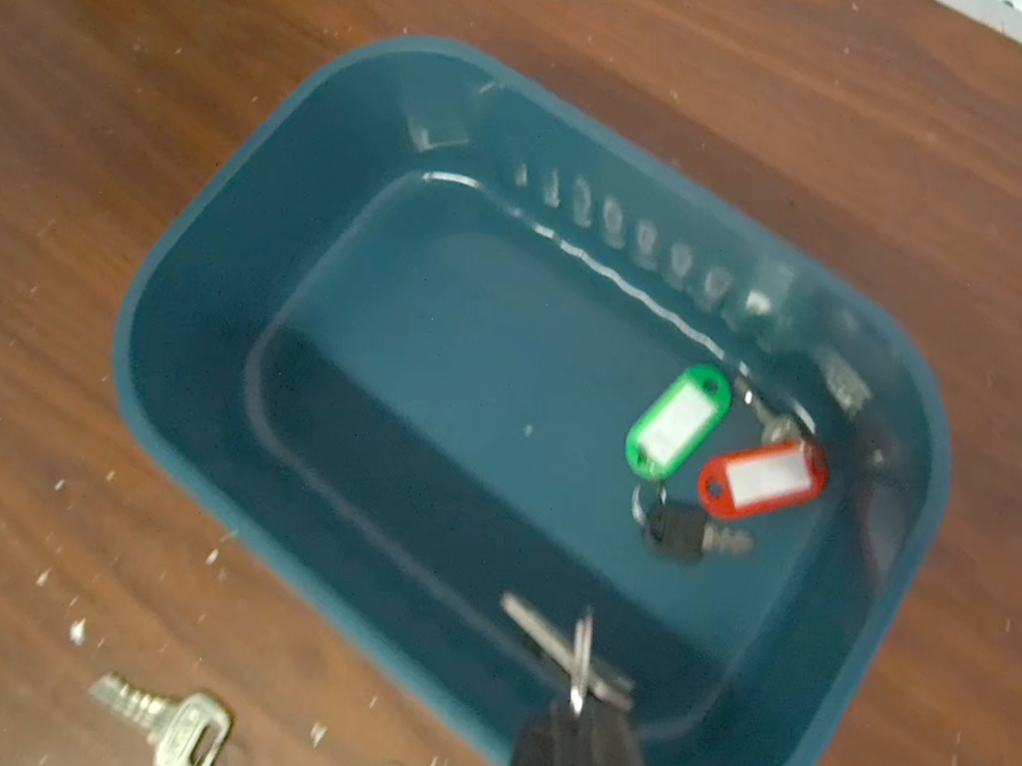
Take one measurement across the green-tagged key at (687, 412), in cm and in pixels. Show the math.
Real span ~ 5.2 cm
Opposite edges: (632, 470), (724, 374)
Span in pixels = sqrt((724 - 632)**2 + (470 - 374)**2) = 133 px
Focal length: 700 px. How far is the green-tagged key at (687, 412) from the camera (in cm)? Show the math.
Distance from the camera = focal length * real span / span in pixels = 700 * 5.2 / 133 = 27.4 cm
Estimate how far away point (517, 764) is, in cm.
8.5
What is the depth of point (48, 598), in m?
0.270
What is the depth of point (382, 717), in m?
0.253
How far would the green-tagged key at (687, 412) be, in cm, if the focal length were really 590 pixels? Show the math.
Distance from the camera = focal length * real span / span in pixels = 590 * 5.2 / 133 = 23.1 cm
